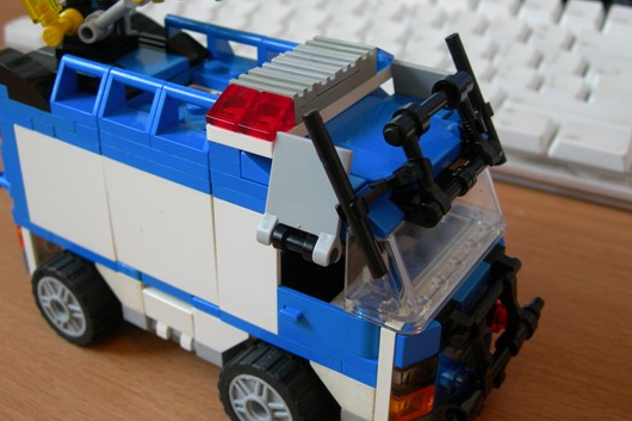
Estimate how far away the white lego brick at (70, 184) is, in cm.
20.7
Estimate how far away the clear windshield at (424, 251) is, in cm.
17.2
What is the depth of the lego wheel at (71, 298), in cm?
22.1
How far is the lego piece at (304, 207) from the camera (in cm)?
15.6
